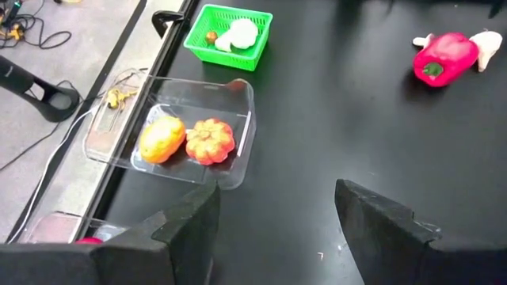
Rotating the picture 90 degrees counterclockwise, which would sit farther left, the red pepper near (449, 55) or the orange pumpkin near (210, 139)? The red pepper.
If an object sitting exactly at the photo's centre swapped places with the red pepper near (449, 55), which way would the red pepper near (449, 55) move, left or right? Left.
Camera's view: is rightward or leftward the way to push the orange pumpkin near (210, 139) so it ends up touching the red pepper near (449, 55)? Rightward.
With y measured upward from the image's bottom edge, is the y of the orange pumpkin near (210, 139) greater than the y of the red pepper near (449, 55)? No.
